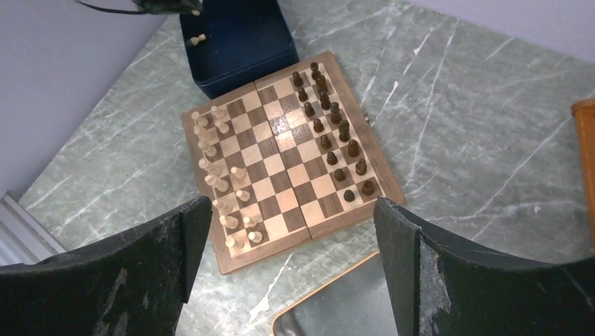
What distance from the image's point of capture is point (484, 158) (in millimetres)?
448

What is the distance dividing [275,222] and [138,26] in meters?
0.51

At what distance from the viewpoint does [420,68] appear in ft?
1.68

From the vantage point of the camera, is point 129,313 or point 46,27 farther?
point 46,27

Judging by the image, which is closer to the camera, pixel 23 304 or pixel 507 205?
pixel 23 304

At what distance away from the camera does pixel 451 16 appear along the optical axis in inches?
20.85

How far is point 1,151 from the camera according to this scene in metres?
0.55

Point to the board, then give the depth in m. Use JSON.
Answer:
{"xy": [281, 164], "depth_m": 0.481}

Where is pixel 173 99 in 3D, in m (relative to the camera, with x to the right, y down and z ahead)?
(-0.239, -0.131, 0.592)

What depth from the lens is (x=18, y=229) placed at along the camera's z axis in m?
0.57

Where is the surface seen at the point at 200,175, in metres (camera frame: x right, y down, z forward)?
(-0.159, 0.012, 0.505)

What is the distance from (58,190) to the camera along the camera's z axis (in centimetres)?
58.2

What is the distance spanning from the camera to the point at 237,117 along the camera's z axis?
0.52 meters

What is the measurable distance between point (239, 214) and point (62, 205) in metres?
0.36

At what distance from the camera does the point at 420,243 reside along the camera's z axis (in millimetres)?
89

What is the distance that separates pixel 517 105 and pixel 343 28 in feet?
1.05

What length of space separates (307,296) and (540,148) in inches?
15.61

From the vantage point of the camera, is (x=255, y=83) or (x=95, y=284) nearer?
(x=95, y=284)
